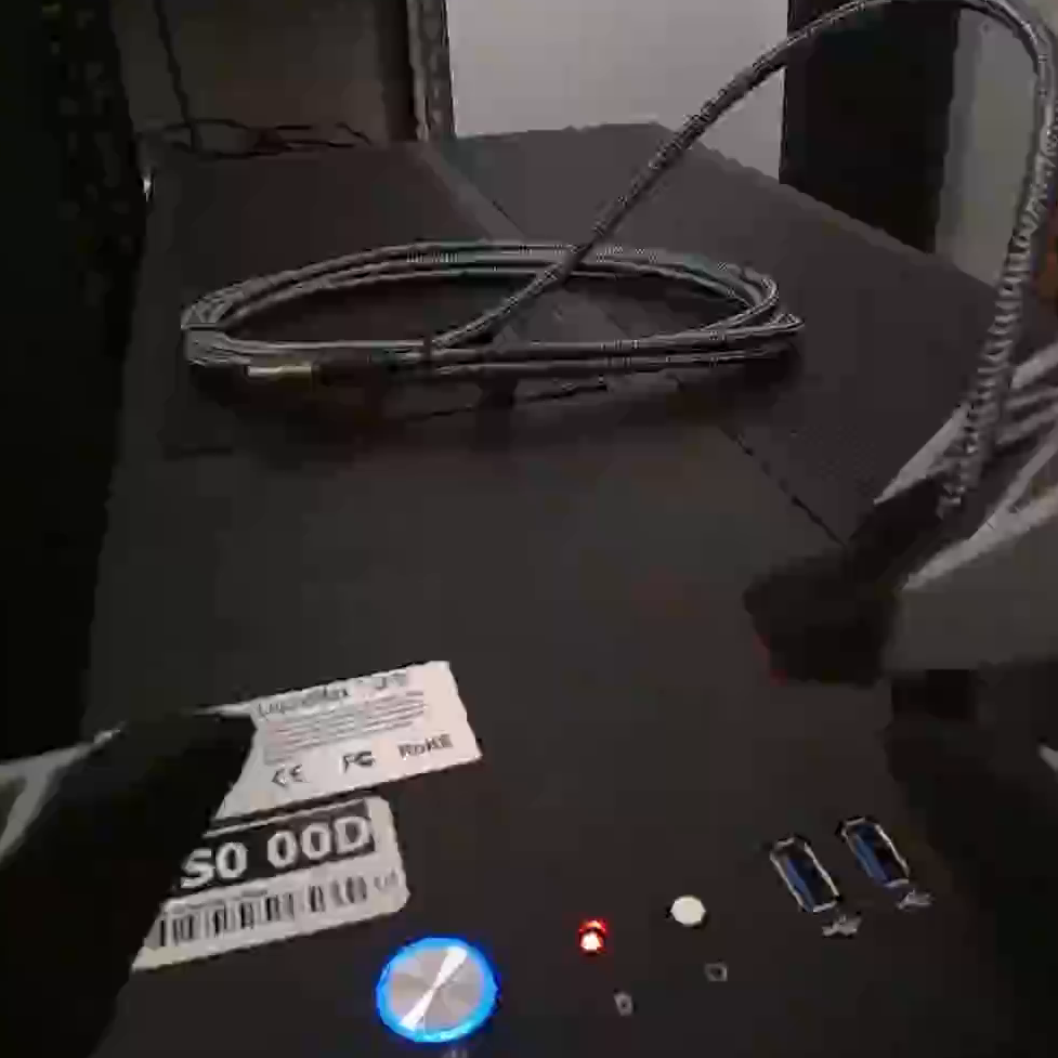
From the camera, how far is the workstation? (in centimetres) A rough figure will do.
Around 18 centimeters.

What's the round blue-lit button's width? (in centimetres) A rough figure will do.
About 2 centimeters, judging by the image.

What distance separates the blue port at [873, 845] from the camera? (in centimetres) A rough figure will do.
Estimated at 17 centimeters.

